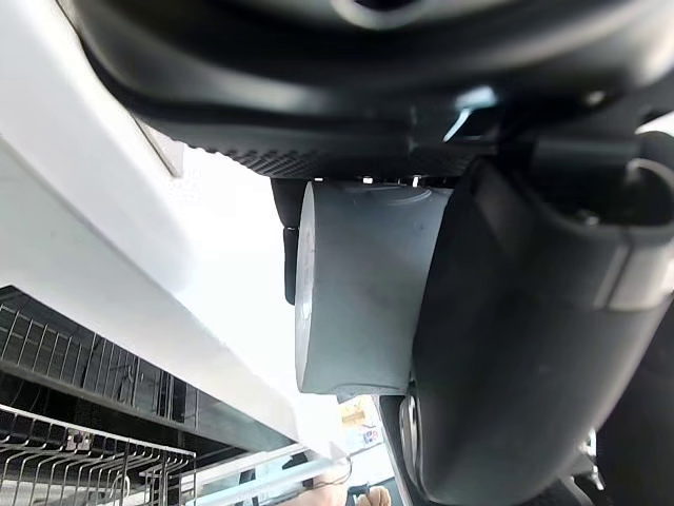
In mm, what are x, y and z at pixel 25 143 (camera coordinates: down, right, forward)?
(-38, -101, 94)

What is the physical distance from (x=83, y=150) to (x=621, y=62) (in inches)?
6.50

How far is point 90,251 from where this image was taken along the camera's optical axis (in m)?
0.116

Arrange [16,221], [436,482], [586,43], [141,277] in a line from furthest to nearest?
[141,277], [16,221], [436,482], [586,43]

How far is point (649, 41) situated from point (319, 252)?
2.54 inches

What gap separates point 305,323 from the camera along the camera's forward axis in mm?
87

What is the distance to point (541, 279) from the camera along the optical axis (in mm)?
44

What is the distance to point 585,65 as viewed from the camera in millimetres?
41

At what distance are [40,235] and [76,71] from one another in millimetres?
82

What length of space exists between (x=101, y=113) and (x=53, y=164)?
5.7 centimetres

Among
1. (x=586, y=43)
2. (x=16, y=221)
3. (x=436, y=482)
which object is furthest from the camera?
(x=16, y=221)

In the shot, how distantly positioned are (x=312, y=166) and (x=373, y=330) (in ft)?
0.142

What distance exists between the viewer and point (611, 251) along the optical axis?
0.130ft

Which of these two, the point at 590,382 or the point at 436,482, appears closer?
the point at 590,382

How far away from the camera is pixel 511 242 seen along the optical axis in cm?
4.6

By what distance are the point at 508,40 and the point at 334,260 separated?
0.174ft

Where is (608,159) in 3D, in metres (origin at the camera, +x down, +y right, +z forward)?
(-0.015, 0.036, 0.044)

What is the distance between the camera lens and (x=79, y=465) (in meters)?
0.405

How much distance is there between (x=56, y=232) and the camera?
0.341 ft

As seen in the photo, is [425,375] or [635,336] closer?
[635,336]

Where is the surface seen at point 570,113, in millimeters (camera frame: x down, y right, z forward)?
(-22, 31, 45)

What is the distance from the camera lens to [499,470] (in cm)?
6.0

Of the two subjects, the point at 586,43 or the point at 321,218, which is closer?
the point at 586,43
